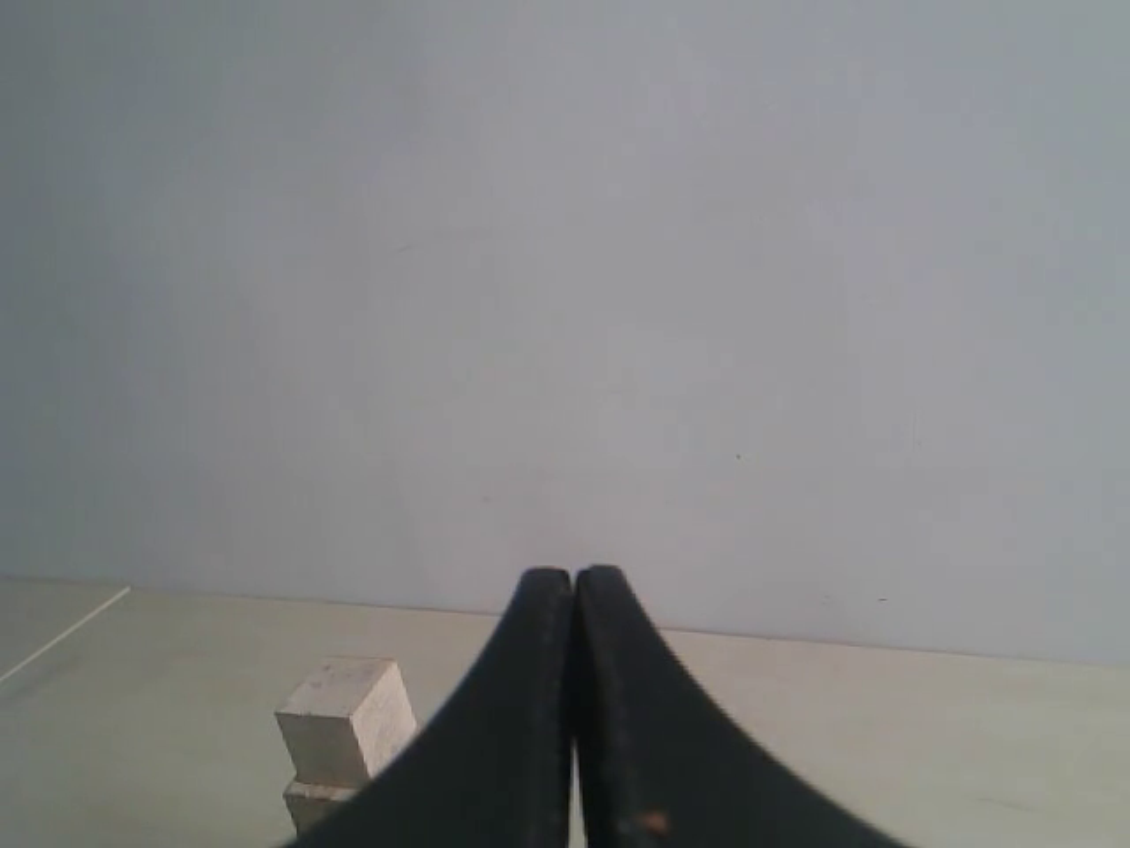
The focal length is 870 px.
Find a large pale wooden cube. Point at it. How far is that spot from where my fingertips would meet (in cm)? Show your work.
Where the fingertips would meet: at (572, 634), depth: about 12.0 cm
Large pale wooden cube: at (346, 719), depth: about 36.2 cm
Forward = object depth - fingertip depth = 36.2 - 12.0 = 24.2 cm
Right of the fingertips: about -9.0 cm
Down from the fingertips: about 10.3 cm
Total distance = sqrt(forward^2 + right^2 + down^2) = sqrt(24.2^2 + (-9.0)^2 + 10.3^2) = 27.8 cm
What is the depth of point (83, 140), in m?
0.75
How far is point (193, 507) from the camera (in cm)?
91.9
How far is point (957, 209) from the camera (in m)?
0.54
